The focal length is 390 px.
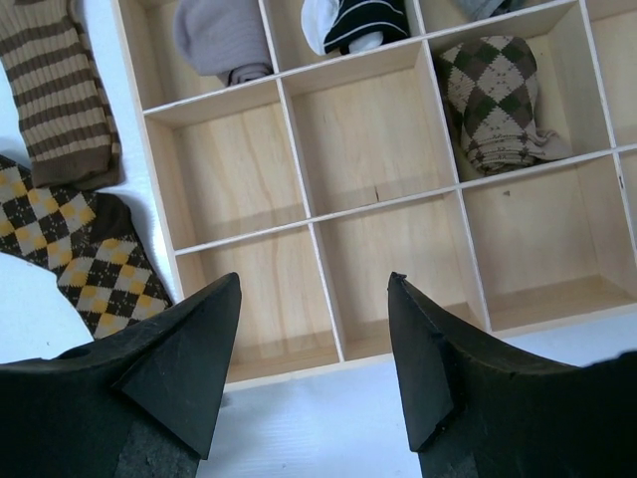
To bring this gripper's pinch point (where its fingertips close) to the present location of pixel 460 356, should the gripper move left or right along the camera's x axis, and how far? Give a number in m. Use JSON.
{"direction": "right", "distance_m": 0.031}

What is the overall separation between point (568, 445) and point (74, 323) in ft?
1.355

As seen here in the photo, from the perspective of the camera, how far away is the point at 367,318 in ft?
1.087

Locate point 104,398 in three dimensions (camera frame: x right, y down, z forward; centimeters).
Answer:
(-3.5, 2.5, 6.1)

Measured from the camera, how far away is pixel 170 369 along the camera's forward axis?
0.281ft

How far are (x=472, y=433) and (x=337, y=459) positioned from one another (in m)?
0.320

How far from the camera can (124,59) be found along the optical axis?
0.977 ft

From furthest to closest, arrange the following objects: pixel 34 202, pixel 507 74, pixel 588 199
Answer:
pixel 34 202 > pixel 588 199 > pixel 507 74

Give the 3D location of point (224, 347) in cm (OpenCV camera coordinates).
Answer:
(-3.3, 3.6, 12.7)

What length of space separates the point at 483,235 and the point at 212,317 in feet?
0.866

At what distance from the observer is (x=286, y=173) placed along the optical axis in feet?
1.094

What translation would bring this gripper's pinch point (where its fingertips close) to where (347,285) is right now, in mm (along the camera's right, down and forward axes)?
(23, 22, 182)

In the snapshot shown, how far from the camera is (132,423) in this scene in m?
0.070

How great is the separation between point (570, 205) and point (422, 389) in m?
0.289

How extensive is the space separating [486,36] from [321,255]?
206mm

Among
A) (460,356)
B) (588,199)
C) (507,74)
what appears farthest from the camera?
(588,199)

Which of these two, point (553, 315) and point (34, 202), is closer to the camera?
point (553, 315)

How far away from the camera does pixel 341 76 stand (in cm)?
30.9

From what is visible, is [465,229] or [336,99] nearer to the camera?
[465,229]

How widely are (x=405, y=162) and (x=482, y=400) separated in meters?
0.283

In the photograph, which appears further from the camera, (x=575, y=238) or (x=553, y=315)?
(x=575, y=238)

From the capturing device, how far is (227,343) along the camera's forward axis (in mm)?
131

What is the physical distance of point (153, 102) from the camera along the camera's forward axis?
318mm

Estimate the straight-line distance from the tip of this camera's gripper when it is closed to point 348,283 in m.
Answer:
0.185

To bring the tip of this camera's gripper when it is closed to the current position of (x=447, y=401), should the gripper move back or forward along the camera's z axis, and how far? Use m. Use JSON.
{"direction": "back", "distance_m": 0.075}

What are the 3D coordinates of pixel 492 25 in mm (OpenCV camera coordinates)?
(119, -152, 279)

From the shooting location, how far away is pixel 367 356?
29.0 cm
